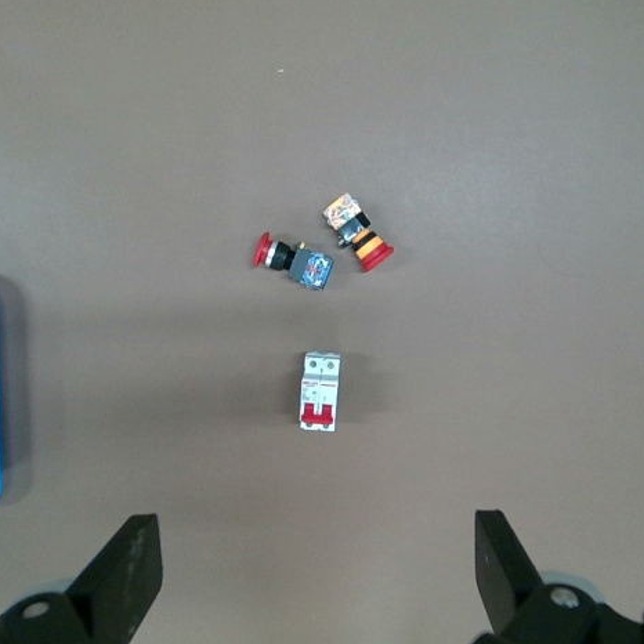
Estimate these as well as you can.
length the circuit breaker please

Around 3.0 inches

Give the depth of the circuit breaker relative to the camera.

Around 20.7 inches

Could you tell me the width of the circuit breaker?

Around 1.4 inches

